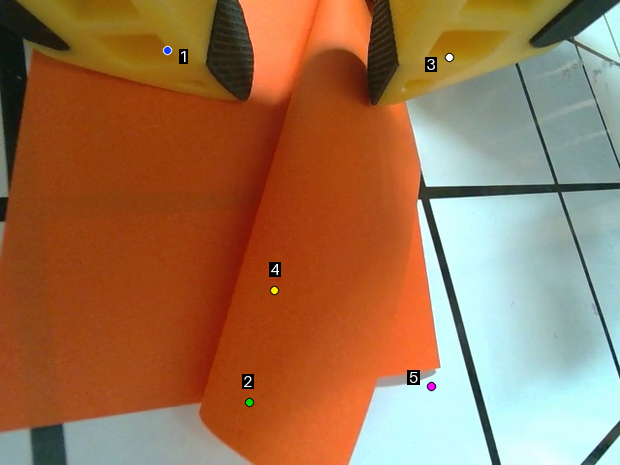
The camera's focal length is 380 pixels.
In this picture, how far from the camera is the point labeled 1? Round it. 0.07 metres
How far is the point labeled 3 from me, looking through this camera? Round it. 0.07 metres
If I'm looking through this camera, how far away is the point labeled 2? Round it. 0.06 metres
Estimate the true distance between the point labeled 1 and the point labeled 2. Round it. 0.06 metres
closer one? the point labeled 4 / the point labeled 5 the point labeled 4
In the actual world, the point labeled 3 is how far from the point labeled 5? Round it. 0.07 metres
